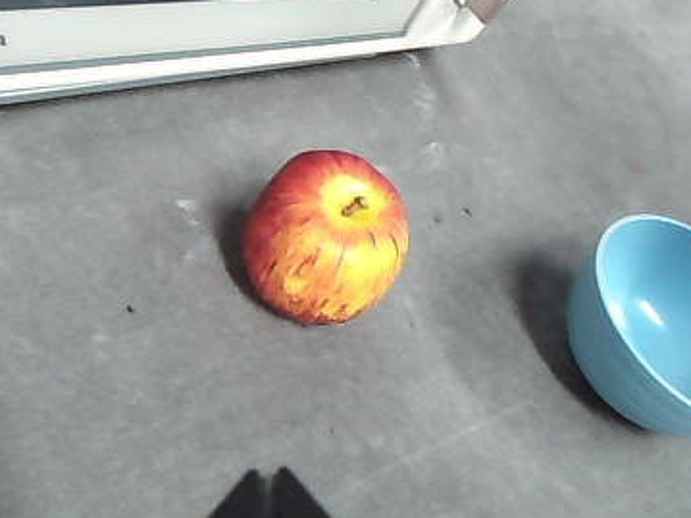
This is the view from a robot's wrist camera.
Question: Check which is nearer my gripper tips — the bowl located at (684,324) or the apple.
1. the apple
2. the bowl
Answer: 1

